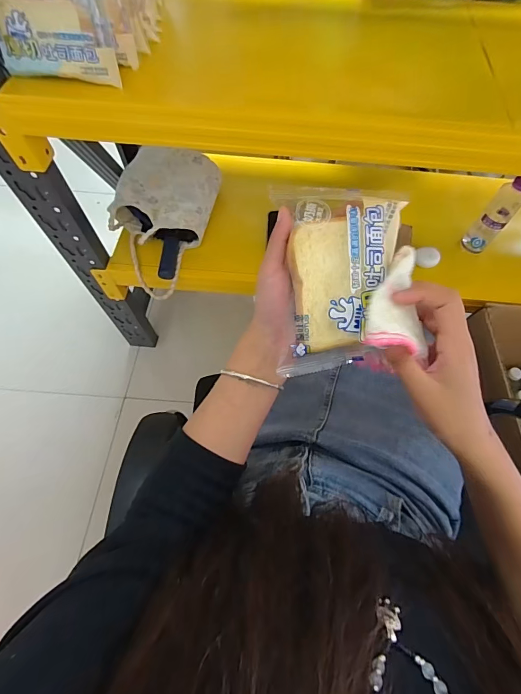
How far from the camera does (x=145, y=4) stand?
1.572ft

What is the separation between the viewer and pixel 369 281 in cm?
28.5

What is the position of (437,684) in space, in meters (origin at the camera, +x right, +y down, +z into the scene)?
(0.090, 0.164, 0.197)

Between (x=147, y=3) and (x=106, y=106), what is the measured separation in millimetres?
170

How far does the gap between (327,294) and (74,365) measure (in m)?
2.028

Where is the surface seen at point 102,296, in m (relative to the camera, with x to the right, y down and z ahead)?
(-0.366, -0.131, 0.896)

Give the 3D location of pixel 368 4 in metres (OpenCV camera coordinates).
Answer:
(0.199, -0.626, 0.583)

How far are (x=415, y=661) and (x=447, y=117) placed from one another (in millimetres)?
643

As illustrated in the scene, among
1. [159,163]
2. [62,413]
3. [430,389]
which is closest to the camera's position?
[430,389]

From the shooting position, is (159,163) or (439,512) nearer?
(439,512)

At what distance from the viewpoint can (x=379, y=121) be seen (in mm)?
590

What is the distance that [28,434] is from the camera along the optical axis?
1.244 meters

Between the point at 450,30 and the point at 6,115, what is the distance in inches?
26.57

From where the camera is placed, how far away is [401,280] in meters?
0.280

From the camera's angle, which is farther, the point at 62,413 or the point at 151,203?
the point at 62,413

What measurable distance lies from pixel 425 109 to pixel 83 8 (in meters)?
0.495

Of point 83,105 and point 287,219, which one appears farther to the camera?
point 83,105

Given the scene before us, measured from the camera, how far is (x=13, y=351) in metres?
1.875

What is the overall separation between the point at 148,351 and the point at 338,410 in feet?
2.612

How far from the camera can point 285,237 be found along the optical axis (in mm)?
296

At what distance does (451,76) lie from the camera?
0.510 m

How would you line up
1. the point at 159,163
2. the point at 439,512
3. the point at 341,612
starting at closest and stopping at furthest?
1. the point at 341,612
2. the point at 439,512
3. the point at 159,163

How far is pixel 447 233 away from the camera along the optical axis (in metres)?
0.948
